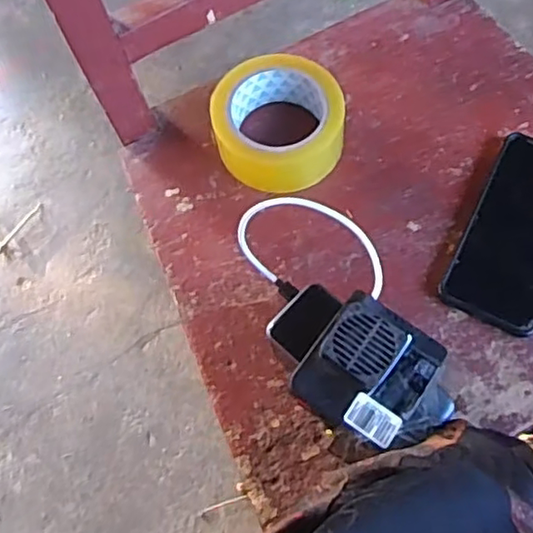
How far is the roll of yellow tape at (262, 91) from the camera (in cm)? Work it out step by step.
Edges: (277, 53), (277, 194)
Real span ≈ 11.8 cm
Span in the image = 194 - 53 = 141 px
Focal length ≈ 630 px
Depth = focal length × real span / span in the image = 630 × 11.8 / 141 = 52.7 cm
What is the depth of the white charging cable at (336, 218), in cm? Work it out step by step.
Edges: (235, 238), (378, 253)
Real span ≈ 9.9 cm
Span in the image = √((378 - 235)² + (253 - 238)²) = 144 px
Depth = focal length × real span / span in the image = 630 × 9.9 / 144 = 43.3 cm
